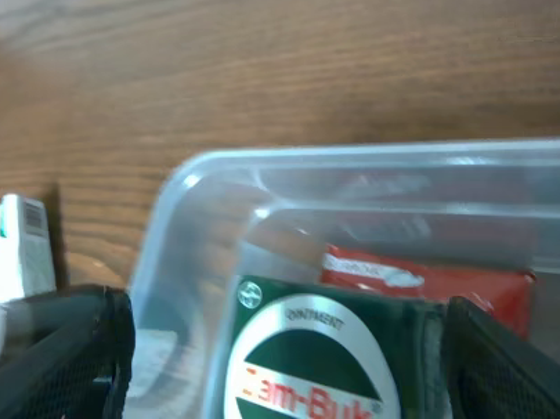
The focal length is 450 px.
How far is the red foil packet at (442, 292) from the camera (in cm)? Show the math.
Real span ≈ 6.6 cm
Endpoints: (321, 276), (530, 305)
Span in pixels = √((530 - 321)² + (305 - 276)²) = 211 px
Depth = focal length · real span / span in pixels = 450 · 6.6 / 211 = 14.1 cm
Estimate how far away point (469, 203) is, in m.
0.118
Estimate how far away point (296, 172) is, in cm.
11.2
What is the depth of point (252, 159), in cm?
11.4
